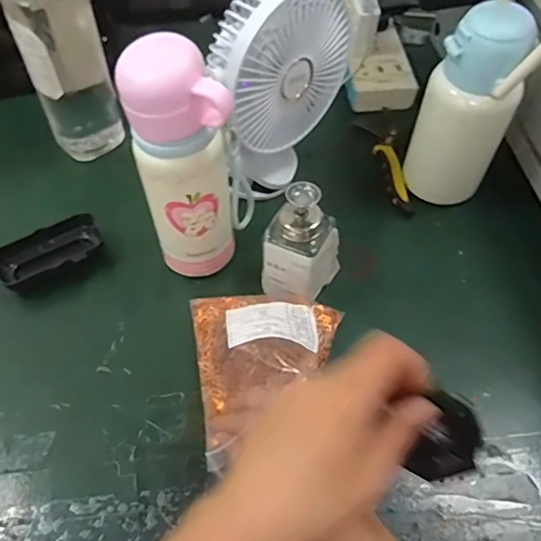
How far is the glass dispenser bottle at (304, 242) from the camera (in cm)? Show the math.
Endpoints: (303, 181), (298, 302)
Real size ~ 10.9 cm
Size in the image = sqrt((303 - 298)**2 + (302 - 181)**2) = 121 px
Focal length ~ 520 px
Depth = focal length * real size / size in the image = 520 * 10.9 / 121 = 46.8 cm
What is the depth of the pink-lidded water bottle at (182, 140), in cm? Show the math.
Endpoints: (157, 32), (218, 272)
Real size ~ 21.4 cm
Size in the image = sqrt((218 - 157)**2 + (272 - 32)**2) = 248 px
Depth = focal length * real size / size in the image = 520 * 21.4 / 248 = 44.9 cm
